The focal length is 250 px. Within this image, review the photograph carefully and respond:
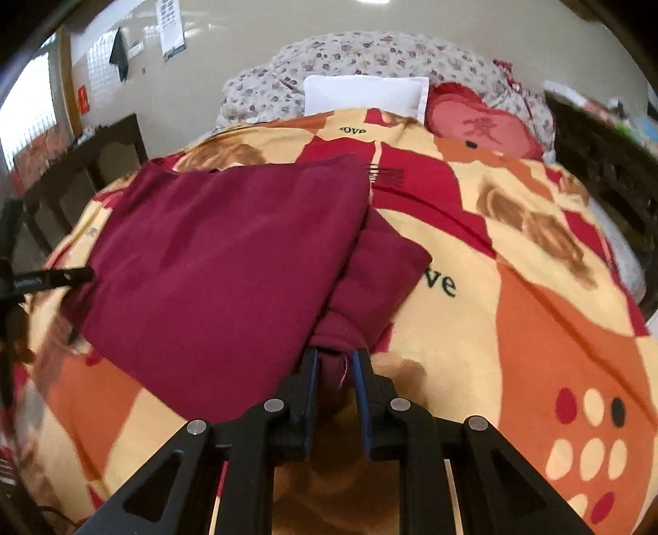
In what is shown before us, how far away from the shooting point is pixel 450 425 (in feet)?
0.225

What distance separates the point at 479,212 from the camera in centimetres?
28.5

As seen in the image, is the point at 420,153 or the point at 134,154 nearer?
the point at 420,153

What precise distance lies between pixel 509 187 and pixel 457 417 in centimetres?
37.1

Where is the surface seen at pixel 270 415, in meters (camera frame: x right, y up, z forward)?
(-0.018, -0.038, 0.070)

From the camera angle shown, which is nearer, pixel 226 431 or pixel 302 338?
pixel 226 431

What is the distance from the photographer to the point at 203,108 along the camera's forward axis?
40.57 inches

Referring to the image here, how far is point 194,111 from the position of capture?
41.30 inches

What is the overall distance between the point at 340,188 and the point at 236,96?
94.8 centimetres

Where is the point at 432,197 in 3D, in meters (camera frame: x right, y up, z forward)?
(0.135, 0.125, 0.302)

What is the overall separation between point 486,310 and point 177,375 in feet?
0.756

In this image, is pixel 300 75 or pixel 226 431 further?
pixel 300 75

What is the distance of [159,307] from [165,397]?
0.218 ft

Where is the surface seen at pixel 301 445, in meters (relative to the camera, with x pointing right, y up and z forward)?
(-0.009, -0.045, 0.065)

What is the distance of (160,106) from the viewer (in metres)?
1.003

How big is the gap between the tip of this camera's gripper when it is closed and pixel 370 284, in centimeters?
5.2

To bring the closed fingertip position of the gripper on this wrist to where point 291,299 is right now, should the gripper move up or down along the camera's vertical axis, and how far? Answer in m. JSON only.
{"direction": "up", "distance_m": 0.032}

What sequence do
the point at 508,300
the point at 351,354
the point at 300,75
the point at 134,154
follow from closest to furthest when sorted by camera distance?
1. the point at 351,354
2. the point at 508,300
3. the point at 300,75
4. the point at 134,154

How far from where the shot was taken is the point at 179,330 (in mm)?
144

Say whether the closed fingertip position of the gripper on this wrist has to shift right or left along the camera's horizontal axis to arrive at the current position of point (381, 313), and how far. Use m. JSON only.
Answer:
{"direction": "right", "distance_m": 0.030}

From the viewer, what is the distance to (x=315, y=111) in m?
0.670

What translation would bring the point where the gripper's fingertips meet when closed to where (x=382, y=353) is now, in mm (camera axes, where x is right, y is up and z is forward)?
(33, -3, 31)

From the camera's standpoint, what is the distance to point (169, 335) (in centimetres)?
14.6

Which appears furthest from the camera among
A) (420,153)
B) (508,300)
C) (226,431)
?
(420,153)

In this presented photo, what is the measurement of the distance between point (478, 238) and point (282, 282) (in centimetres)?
18.3

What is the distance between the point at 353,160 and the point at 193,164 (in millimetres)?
333

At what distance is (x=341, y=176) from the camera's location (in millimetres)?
194
